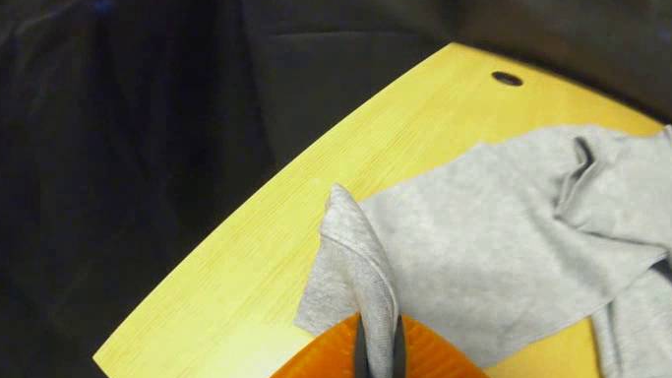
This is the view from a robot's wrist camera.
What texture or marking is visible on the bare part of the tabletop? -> A fine wood grain
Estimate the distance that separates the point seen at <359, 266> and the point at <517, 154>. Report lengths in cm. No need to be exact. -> 23 centimetres.
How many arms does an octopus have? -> An octopus has eight arms.
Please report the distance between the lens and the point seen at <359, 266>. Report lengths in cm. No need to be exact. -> 15 centimetres.
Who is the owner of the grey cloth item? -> Cannot be determined from the photo
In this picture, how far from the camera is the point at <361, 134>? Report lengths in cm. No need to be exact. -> 32 centimetres.
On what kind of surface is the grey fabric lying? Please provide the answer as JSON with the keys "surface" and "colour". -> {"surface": "tabletop", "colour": "yellow"}
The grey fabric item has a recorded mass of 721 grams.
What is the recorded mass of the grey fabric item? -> The recorded mass of the grey fabric item is 721 grams.
